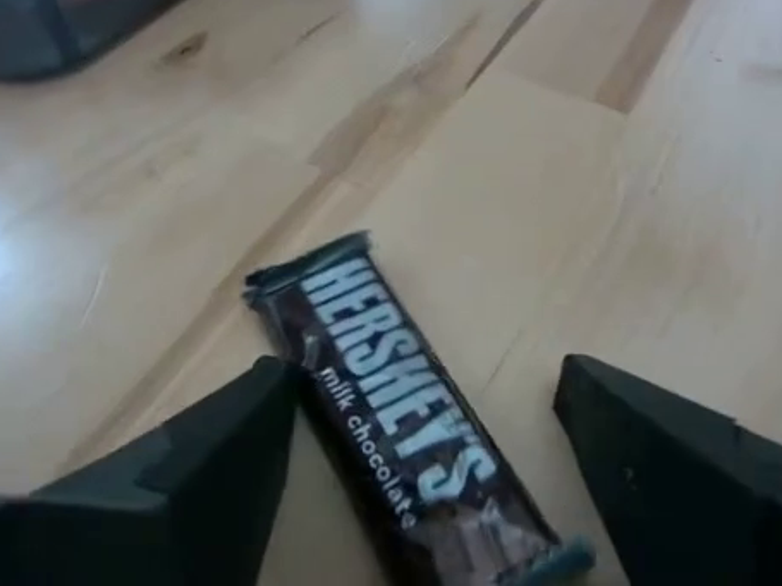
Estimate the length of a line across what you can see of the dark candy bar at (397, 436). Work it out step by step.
Actual span ≈ 2.2 cm
Opposite edges: (343, 476), (459, 393)
Apparent span = √((459 − 343)² + (476 − 393)²) = 143 px
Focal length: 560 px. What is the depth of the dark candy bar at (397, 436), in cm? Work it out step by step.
Distance = focal length × actual span ÷ apparent span = 560 × 2.2 ÷ 143 = 8.6 cm
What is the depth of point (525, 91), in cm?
14.2
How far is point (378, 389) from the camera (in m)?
0.089
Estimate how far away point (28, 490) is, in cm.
9.0
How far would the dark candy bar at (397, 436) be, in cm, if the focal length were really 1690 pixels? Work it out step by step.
Distance = focal length × actual span ÷ apparent span = 1690 × 2.2 ÷ 143 = 26.0 cm
